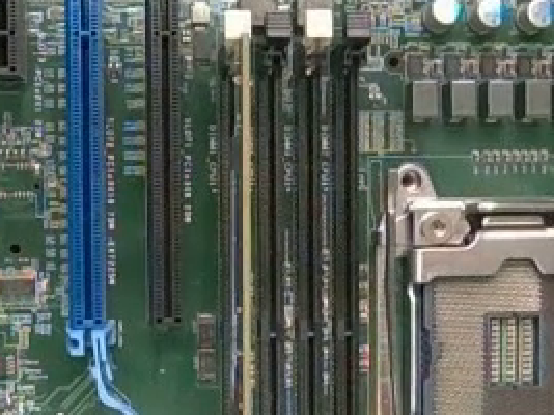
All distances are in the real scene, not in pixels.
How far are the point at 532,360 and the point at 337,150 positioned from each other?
0.080 m

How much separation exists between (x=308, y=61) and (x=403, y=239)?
55 millimetres

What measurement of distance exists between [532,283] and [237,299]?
0.266 ft

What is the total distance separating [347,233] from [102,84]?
7.6 centimetres

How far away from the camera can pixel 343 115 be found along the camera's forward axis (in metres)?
0.222

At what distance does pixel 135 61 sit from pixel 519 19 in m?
0.105

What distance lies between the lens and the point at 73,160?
206 millimetres

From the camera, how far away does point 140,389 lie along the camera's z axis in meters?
0.218

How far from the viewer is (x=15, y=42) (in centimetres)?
20.2

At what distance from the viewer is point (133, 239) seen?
216 millimetres

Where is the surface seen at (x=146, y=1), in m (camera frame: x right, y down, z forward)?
(-0.034, -0.053, 0.209)

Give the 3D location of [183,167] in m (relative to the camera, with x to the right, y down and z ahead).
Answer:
(-0.025, -0.011, 0.217)

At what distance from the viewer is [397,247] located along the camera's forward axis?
22.6 cm

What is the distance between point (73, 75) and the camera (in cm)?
20.4

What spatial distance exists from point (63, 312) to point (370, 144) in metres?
0.094

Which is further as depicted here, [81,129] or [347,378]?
[347,378]

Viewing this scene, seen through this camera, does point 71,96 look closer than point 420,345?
Yes

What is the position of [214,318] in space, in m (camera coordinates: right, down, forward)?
(-0.017, 0.030, 0.220)

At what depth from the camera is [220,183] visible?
0.219 meters

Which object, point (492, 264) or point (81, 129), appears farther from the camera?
point (492, 264)

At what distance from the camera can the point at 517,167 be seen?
23.3 centimetres
